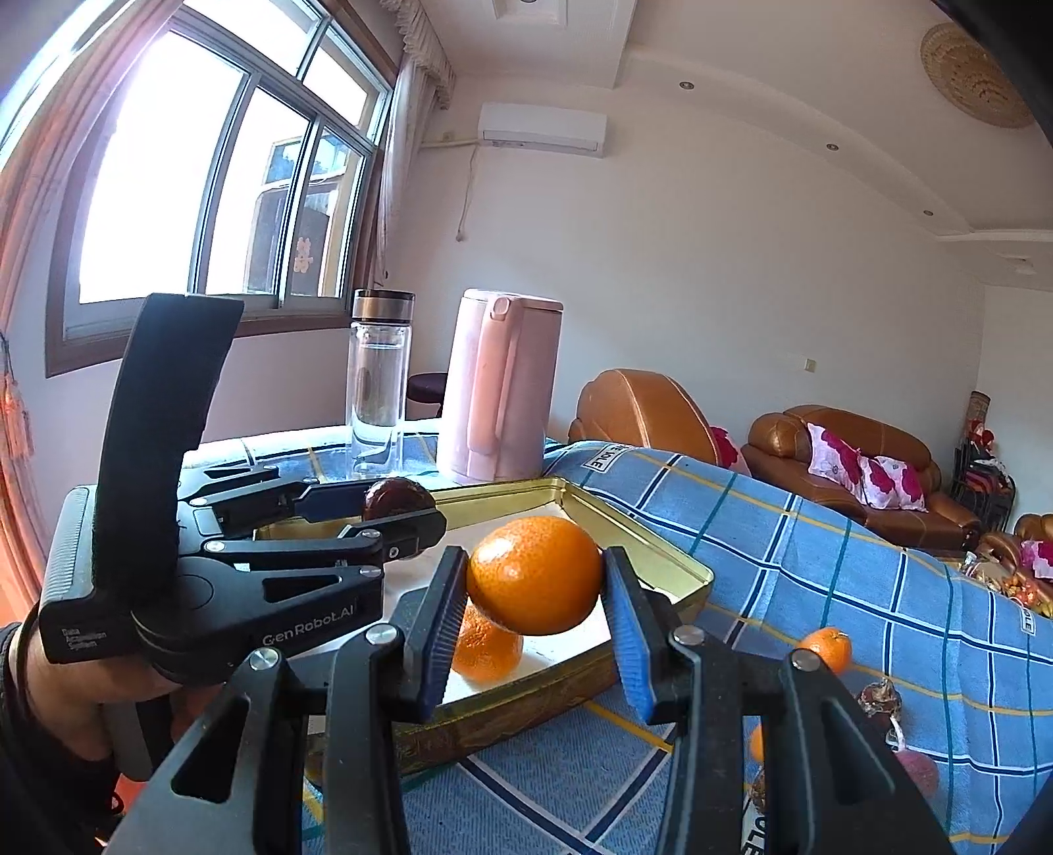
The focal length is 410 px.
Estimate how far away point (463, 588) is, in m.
0.11
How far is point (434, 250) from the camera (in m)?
2.31
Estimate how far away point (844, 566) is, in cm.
30.4
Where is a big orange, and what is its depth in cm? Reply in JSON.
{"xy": [535, 574], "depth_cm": 10.0}
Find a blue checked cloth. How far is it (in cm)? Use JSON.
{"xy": [579, 782], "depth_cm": 14.9}
